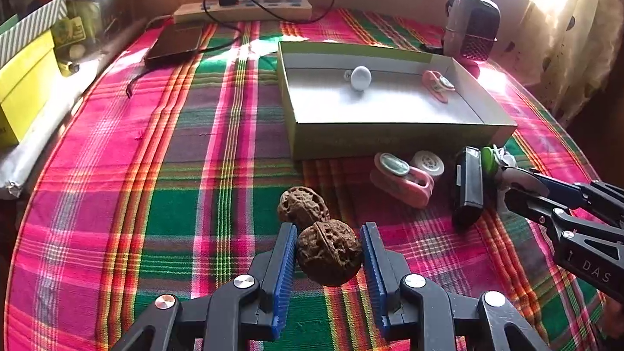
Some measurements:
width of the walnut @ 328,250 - 27 millimetres
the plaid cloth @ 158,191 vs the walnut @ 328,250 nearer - the walnut
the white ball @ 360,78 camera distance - 269 millimetres
